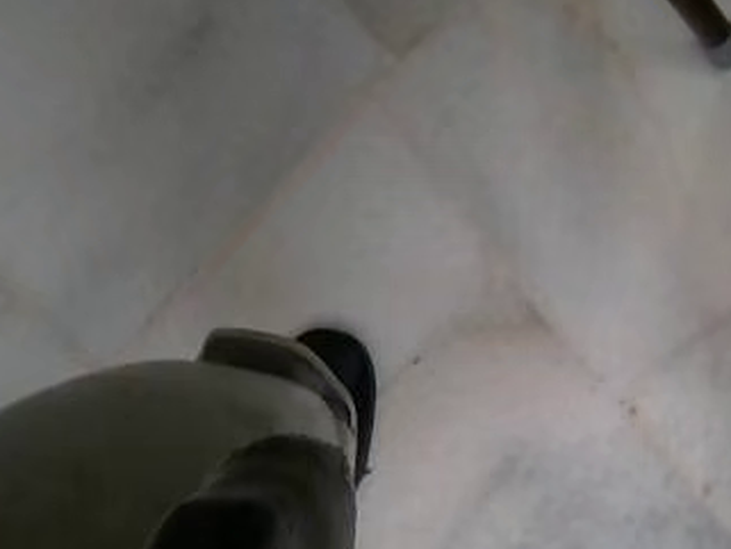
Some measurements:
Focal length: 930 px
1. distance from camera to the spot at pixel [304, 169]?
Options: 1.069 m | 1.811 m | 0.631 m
0.631 m
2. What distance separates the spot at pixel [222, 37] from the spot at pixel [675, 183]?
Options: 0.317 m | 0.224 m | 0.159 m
0.317 m
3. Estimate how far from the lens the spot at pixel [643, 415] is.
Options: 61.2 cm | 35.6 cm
61.2 cm
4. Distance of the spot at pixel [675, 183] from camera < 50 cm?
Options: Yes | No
No
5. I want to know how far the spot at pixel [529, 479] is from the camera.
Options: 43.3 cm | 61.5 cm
61.5 cm
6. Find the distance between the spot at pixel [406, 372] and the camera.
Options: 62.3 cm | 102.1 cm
62.3 cm
